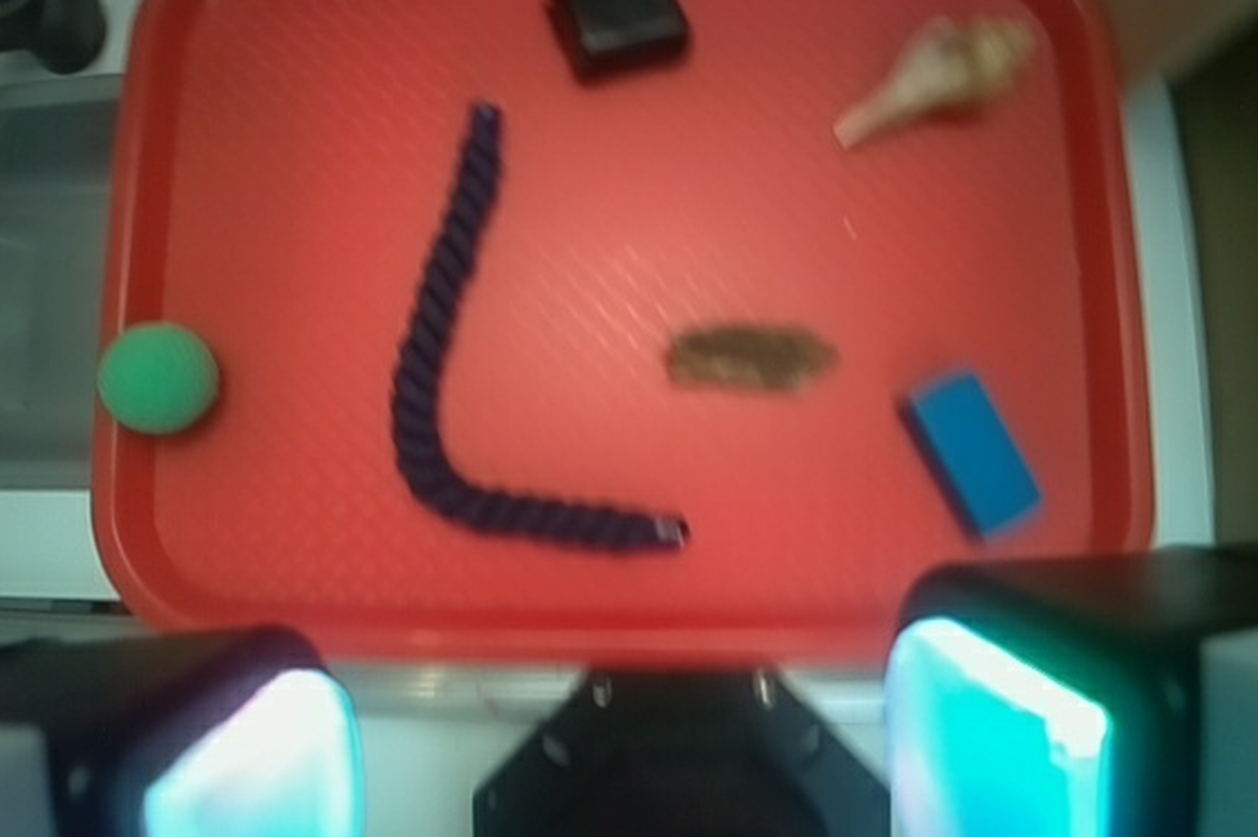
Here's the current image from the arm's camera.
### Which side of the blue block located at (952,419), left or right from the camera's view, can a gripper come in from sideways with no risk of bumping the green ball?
right

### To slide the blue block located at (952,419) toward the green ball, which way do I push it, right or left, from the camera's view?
left

